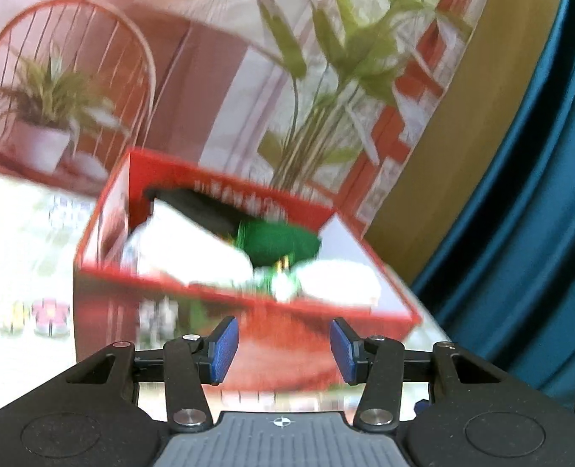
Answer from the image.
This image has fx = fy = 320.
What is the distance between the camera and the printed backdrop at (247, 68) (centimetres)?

The camera sees the printed backdrop at (247, 68) at a depth of 47.6cm.

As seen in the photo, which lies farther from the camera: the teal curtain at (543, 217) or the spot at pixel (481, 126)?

Measured from the camera, the farther of the teal curtain at (543, 217) and the spot at pixel (481, 126) is the spot at pixel (481, 126).

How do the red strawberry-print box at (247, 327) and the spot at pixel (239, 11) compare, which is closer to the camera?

Between the red strawberry-print box at (247, 327) and the spot at pixel (239, 11), the one closer to the camera is the red strawberry-print box at (247, 327).

